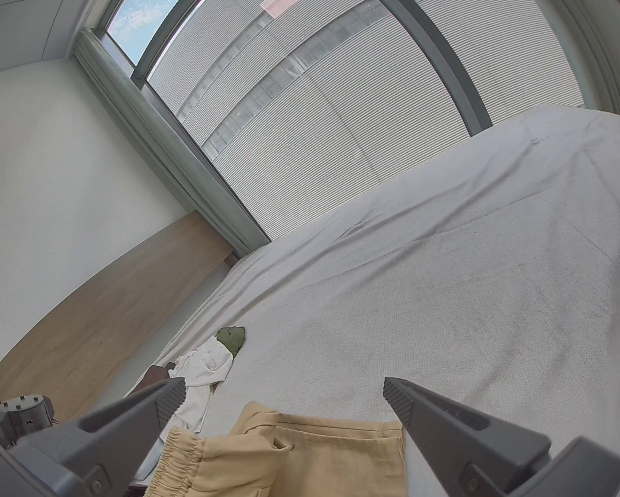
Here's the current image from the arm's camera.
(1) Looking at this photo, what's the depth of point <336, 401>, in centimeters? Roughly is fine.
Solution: About 22cm from the camera.
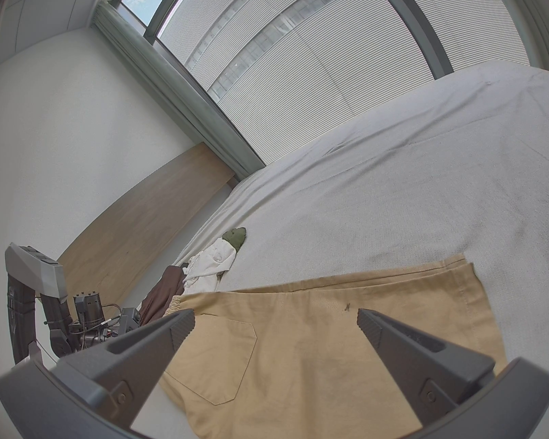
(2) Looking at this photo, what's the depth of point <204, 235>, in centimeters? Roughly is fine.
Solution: About 86cm from the camera.
